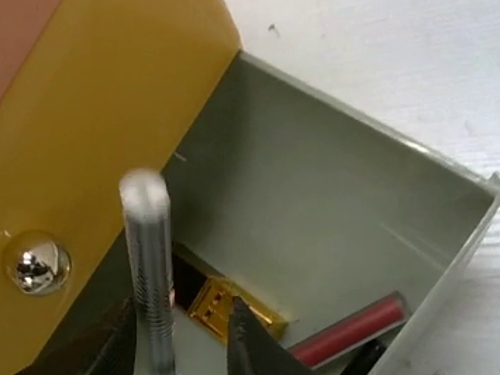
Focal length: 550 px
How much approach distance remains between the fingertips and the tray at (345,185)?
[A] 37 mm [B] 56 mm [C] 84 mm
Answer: [C]
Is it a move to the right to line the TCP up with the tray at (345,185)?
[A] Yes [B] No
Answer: [A]
